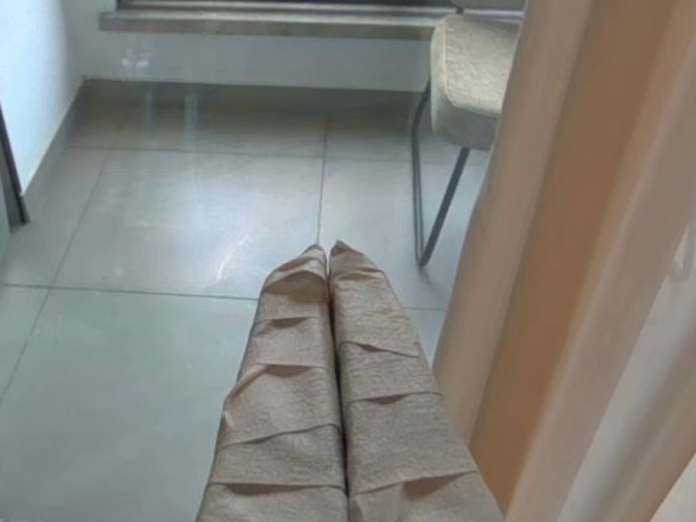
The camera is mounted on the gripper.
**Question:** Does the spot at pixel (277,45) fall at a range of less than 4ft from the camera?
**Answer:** No

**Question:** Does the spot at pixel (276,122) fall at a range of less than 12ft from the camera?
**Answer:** Yes

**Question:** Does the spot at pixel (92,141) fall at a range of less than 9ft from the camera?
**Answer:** Yes

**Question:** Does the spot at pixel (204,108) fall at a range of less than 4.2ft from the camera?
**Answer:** No

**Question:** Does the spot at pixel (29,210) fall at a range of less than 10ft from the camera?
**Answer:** Yes

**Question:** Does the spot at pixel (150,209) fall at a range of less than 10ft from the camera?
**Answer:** Yes

